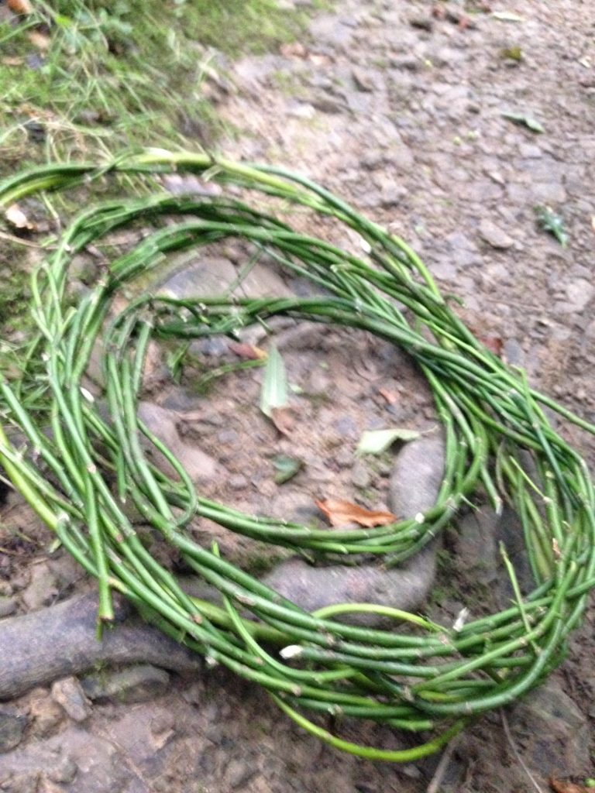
- the dry brown leaf at (353, 514) end-to-end length: 7.0 centimeters
- the dry brown leaf at (353, 514) observed depth: 116.6 centimeters
